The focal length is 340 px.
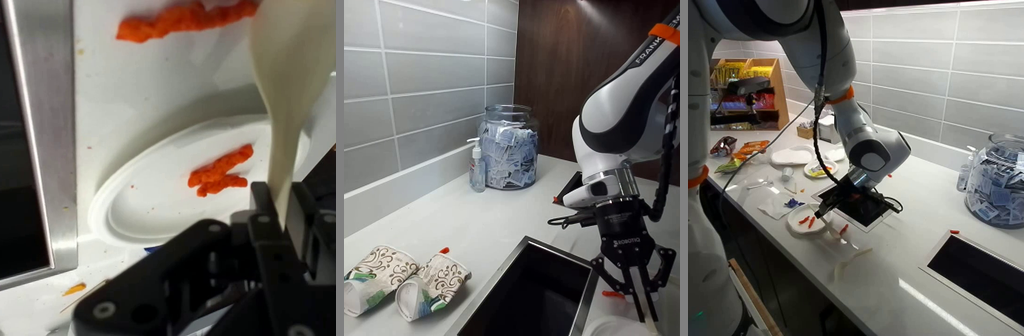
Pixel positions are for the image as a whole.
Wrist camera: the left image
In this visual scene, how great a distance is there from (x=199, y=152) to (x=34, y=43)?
0.11 metres

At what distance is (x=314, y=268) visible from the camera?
12.0cm

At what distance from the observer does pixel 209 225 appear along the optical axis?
12.0 cm

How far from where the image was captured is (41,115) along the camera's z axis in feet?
0.46

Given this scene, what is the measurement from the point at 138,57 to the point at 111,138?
1.83 inches

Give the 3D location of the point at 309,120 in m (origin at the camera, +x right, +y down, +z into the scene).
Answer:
(0.093, -0.031, 0.215)

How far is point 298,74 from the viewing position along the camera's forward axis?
135mm

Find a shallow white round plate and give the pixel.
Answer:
(99, 219)

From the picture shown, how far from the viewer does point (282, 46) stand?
0.439 feet

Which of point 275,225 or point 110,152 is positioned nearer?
point 275,225

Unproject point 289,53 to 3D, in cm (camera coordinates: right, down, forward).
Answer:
(4.9, -4.6, 13.4)

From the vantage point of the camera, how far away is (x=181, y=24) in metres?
0.12

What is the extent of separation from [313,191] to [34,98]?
5.429ft

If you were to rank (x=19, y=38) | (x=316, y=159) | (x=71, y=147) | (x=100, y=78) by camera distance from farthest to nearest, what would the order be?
1. (x=316, y=159)
2. (x=71, y=147)
3. (x=100, y=78)
4. (x=19, y=38)

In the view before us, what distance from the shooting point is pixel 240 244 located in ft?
0.39

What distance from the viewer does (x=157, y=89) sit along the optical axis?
0.15 meters

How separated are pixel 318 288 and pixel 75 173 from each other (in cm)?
12.8

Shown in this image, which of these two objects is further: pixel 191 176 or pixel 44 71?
pixel 191 176
